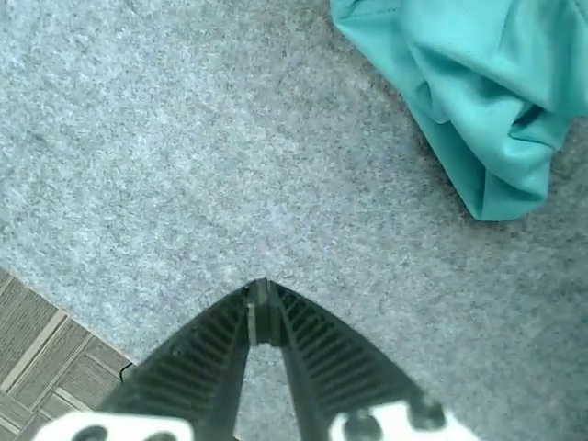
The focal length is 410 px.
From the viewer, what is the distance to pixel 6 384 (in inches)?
43.39

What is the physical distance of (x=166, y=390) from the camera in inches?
3.34

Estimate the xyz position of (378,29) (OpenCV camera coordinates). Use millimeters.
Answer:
(37, -82, 178)

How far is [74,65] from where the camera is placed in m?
0.200

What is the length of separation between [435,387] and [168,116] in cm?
20.6

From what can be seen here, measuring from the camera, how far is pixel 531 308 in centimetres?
22.3

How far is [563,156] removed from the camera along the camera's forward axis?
0.200 meters

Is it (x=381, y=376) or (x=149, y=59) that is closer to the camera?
(x=381, y=376)

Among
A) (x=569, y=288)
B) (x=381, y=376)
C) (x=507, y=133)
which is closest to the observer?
(x=381, y=376)

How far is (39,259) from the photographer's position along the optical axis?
0.753 ft

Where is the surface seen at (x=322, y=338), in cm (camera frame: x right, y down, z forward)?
(0.8, 2.9, 10.3)

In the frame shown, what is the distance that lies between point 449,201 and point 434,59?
0.239ft

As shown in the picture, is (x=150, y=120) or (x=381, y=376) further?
(x=150, y=120)

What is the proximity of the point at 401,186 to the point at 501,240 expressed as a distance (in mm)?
59

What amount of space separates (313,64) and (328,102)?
1.8cm

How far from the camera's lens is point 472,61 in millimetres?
158

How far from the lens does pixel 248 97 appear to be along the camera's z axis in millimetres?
201

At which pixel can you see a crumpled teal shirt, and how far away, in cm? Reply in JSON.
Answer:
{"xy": [469, 83], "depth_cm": 16.6}
